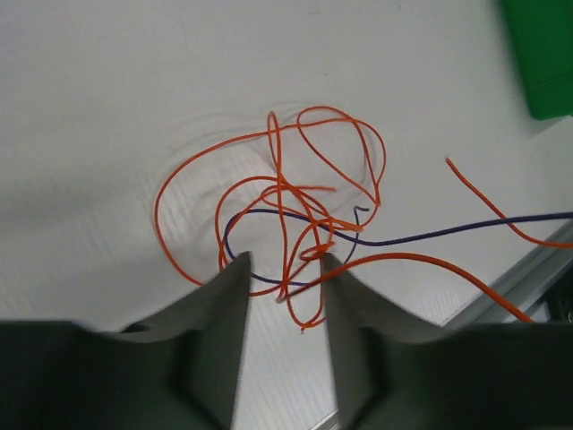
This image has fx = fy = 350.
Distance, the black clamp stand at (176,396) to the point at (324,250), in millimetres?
I can't spot any black clamp stand.
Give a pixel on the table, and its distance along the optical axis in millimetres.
(98,98), 190mm
